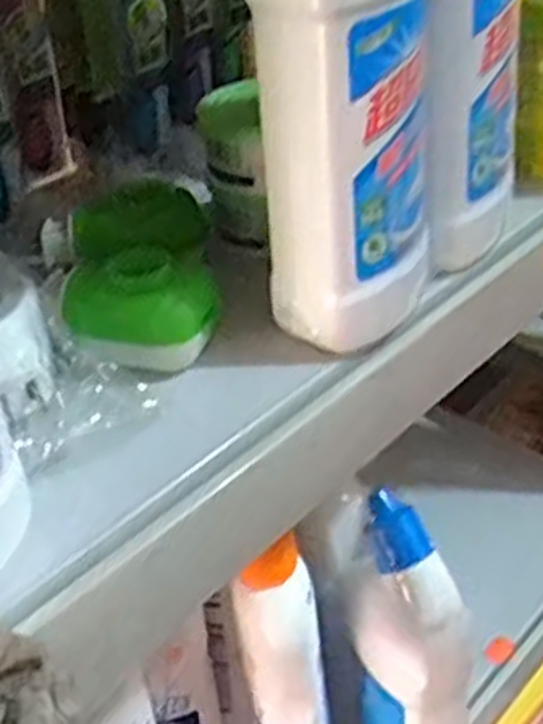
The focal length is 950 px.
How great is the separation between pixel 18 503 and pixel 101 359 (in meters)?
0.08

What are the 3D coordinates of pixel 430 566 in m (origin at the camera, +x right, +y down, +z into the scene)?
(0.082, 0.104, 0.498)

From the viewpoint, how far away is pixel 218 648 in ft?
1.90

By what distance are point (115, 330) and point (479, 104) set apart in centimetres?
19.0

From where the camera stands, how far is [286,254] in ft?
1.31

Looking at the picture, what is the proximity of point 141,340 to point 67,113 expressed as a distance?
0.699ft

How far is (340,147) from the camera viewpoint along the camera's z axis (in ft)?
1.17

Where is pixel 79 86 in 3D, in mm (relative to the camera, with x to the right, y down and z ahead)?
(-111, -160, 538)

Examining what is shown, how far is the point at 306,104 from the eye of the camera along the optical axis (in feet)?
1.15

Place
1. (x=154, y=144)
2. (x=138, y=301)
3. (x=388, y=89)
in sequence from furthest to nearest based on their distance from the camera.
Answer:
(x=154, y=144), (x=138, y=301), (x=388, y=89)

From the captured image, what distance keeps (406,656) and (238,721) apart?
14.8 centimetres

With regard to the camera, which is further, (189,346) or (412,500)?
(412,500)

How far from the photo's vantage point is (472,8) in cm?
38.6

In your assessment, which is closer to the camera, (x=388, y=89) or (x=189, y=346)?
(x=388, y=89)

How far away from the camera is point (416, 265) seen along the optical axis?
0.42m

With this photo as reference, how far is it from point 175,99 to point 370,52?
283 mm

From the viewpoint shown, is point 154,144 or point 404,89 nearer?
point 404,89

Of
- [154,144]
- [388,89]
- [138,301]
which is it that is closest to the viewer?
[388,89]

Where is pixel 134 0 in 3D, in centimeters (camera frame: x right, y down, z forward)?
(-7.4, -19.5, 49.8)

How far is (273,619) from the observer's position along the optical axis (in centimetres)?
48.6

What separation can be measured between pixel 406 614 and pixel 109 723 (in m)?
0.15

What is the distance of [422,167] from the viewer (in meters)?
0.41

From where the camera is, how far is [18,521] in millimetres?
334
